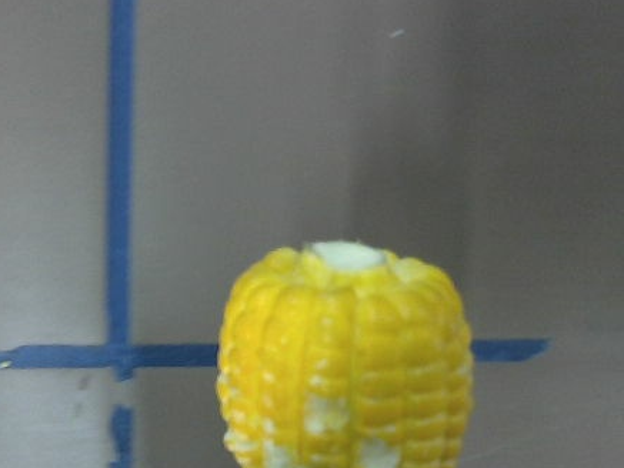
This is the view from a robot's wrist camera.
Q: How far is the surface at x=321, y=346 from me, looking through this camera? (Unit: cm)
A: approximately 11.7cm
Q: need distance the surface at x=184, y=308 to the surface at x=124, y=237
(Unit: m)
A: approximately 0.039m
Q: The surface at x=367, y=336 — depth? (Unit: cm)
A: approximately 12.0cm
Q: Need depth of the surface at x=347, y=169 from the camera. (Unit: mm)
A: approximately 281mm
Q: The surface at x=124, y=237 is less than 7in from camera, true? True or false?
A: false
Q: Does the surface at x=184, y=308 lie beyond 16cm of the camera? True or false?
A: true
